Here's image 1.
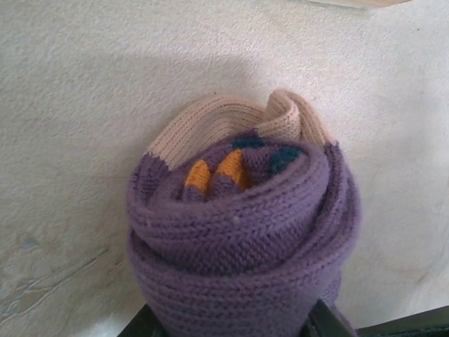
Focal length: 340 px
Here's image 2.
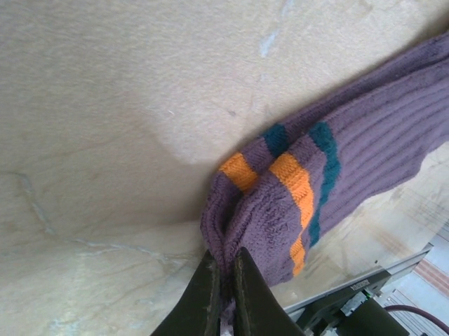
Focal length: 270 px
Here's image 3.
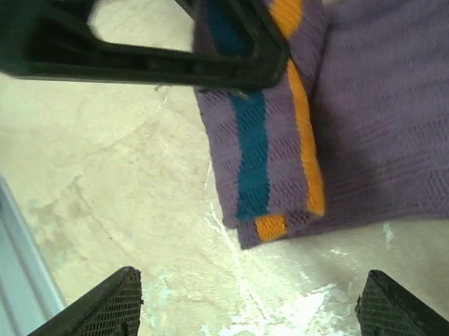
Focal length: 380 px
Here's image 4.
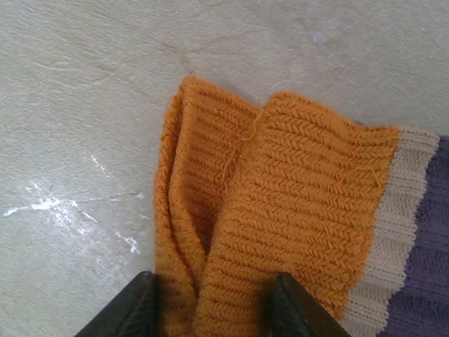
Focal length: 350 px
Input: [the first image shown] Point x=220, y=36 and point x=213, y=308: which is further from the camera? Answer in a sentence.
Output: I think point x=220, y=36.
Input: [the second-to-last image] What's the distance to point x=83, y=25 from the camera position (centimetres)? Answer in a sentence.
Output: It's about 8.4 cm away.
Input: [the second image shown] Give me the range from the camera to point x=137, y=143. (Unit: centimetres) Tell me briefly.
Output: Roughly 7.9 cm.
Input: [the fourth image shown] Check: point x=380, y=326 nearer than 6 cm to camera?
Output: No
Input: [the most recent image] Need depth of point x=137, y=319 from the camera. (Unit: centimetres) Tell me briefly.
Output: Close to 7.2 cm.
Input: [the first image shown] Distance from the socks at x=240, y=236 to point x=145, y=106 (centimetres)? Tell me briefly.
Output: Best guess: 5.1 cm.
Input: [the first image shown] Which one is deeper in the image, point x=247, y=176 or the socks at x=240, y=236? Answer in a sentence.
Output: Point x=247, y=176, it's more distant.
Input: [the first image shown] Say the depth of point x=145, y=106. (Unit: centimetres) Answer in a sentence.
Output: I'd say 9.7 cm.
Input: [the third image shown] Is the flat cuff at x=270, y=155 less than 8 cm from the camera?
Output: No
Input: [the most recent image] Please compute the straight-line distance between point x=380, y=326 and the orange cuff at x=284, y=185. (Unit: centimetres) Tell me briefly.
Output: approx 4.6 cm
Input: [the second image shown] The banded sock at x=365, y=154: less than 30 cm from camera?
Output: Yes
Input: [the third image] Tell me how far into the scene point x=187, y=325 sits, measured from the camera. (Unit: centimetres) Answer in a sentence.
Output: It's roughly 16.2 cm from the lens.
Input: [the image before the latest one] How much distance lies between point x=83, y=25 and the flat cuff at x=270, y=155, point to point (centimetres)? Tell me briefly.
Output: Approximately 5.8 cm.
